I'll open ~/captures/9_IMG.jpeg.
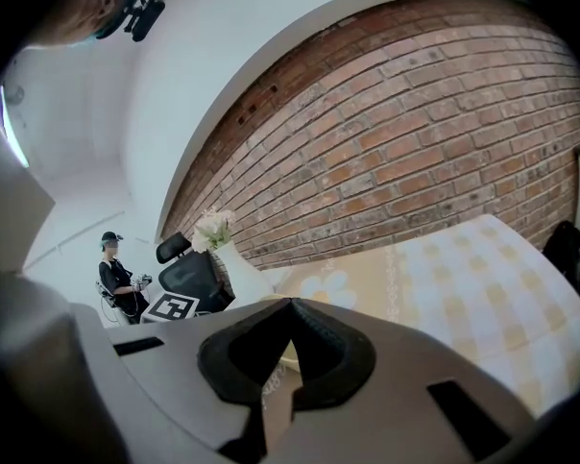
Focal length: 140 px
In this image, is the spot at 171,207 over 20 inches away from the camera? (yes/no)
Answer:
Yes
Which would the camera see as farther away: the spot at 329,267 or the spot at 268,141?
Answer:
The spot at 268,141
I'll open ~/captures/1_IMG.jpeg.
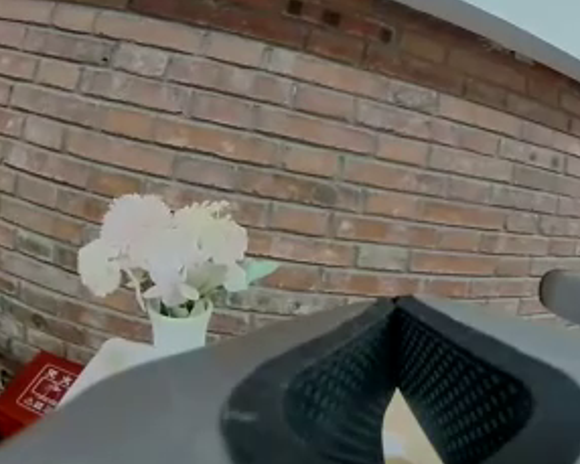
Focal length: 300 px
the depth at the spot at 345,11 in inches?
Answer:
20.1 inches
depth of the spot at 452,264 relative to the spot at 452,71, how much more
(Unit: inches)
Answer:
4.9 inches
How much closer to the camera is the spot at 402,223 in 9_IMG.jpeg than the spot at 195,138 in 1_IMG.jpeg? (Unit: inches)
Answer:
6.1 inches
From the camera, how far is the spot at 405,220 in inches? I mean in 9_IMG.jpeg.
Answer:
16.7 inches
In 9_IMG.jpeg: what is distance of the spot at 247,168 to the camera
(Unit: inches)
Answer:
24.7 inches
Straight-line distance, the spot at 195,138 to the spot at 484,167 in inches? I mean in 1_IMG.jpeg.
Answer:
24.9 inches
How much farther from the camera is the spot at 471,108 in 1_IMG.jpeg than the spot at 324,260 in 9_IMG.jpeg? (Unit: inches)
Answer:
4.0 inches
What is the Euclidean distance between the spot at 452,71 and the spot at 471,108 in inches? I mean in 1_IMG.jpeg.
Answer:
3.8 inches
